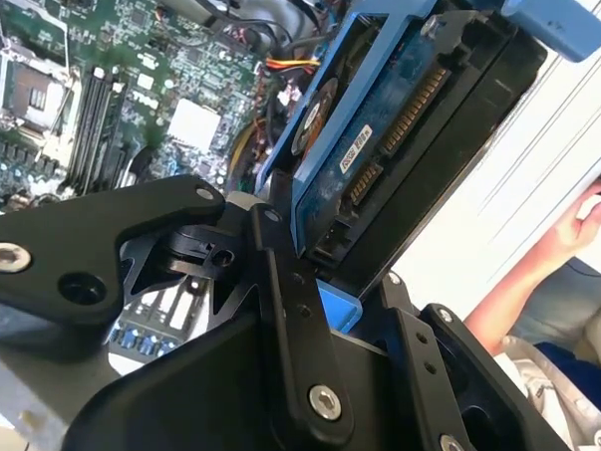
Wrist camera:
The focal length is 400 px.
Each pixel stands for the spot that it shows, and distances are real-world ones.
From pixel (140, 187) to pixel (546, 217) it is 0.554 metres.
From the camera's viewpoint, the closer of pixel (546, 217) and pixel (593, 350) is pixel (546, 217).
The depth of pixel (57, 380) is 0.060 metres.
